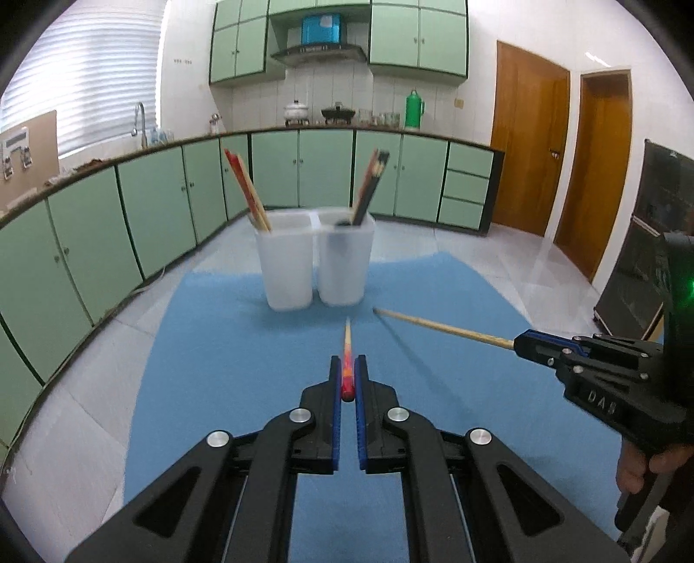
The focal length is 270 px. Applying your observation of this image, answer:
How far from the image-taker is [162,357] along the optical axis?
277 mm

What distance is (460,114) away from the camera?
74.99 inches

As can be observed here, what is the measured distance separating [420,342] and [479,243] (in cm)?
193.5

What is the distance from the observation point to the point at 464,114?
1896 millimetres

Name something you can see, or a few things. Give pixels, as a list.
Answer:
- red chopstick (347, 359)

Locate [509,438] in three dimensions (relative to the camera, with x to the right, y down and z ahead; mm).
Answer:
(170, 151, 212)

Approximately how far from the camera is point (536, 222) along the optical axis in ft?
7.555

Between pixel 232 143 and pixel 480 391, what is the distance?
2.258 m

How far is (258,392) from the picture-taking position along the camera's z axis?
25.7 cm

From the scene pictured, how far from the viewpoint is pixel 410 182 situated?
1925 mm

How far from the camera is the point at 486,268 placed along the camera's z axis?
5.212ft

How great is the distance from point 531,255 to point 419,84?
185.0 cm

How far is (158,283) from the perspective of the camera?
1.277 metres

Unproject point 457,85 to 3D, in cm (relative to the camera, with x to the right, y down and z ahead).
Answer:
(98.8, -188.2, 168.1)

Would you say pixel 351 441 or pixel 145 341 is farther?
pixel 145 341

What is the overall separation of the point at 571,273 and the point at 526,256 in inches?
19.14

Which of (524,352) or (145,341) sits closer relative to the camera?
(524,352)

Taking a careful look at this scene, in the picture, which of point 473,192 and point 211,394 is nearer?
point 211,394
